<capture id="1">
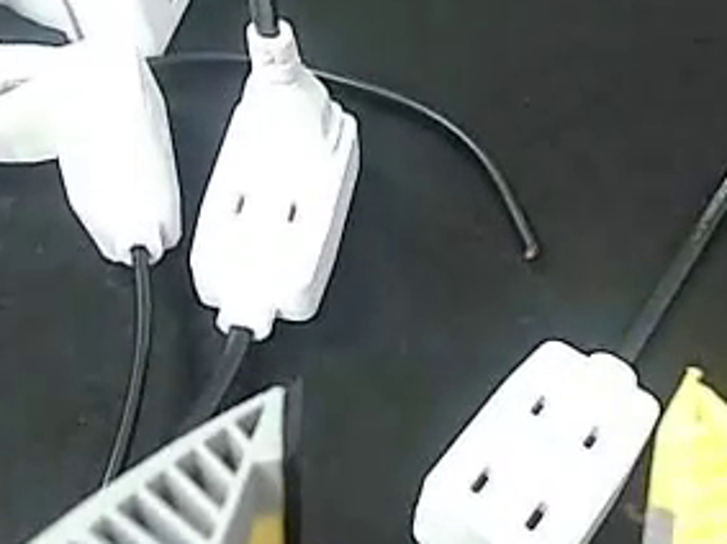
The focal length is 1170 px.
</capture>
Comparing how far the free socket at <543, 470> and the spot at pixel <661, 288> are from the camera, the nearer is the free socket at <543, 470>.
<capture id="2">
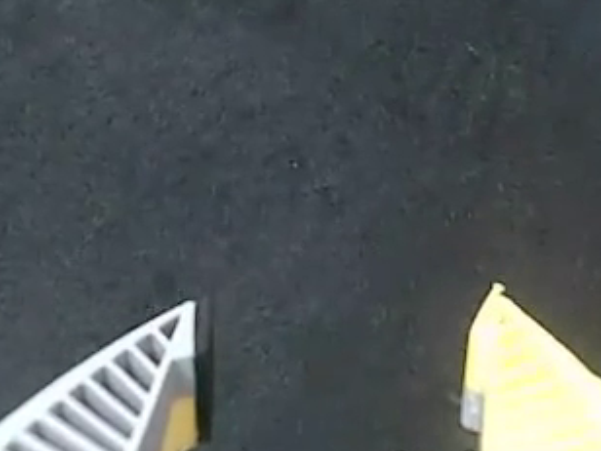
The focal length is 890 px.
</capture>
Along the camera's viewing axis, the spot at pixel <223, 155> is 22.4 cm out.
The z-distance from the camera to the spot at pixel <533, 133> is 23.7 cm.
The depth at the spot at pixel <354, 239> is 21.8 cm.
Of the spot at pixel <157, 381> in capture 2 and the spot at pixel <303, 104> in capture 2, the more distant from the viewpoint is the spot at pixel <303, 104> in capture 2.
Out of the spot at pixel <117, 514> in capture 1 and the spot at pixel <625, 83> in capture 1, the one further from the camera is the spot at pixel <625, 83> in capture 1.
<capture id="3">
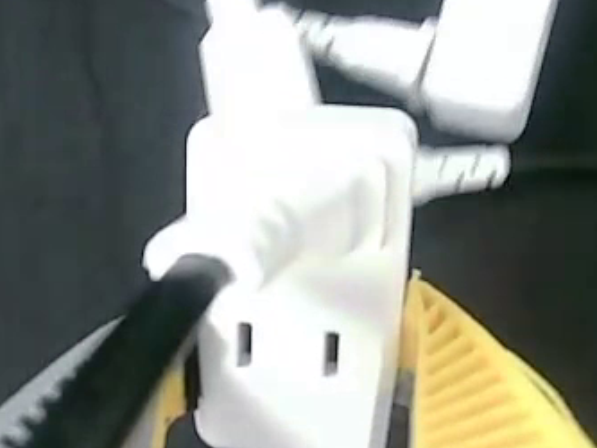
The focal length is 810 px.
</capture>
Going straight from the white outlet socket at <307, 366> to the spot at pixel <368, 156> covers 3.1 cm.
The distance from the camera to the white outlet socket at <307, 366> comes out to 11.6 cm.
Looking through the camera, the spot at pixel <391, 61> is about 17.2 cm away.
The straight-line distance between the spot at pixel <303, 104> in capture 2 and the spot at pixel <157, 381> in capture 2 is 13.8 cm.
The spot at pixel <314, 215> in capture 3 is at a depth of 10.7 cm.
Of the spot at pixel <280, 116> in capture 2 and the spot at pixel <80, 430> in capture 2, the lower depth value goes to the spot at pixel <80, 430> in capture 2.
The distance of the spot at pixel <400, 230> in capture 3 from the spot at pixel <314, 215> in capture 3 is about 1.3 cm.
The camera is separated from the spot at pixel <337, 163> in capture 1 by 26.3 cm.
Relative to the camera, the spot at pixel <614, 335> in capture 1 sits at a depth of 26.0 cm.
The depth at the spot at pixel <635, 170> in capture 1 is 28.1 cm.
